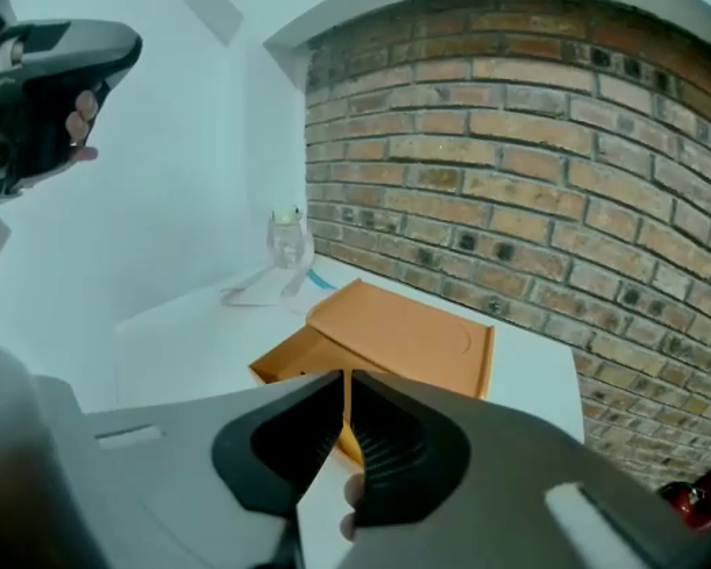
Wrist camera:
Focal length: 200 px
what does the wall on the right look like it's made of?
Brick
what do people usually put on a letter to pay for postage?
A stamp
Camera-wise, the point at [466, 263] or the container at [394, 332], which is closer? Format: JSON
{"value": "container at [394, 332]"}
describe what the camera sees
A gripper is over an open orange-brown box on a white table in a corner between a white wall and a brick wall, with a clear jar-like object at the back and a hand holding another device at upper left.
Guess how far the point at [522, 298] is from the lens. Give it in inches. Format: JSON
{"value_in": 14.2}
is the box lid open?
Yes, it's open
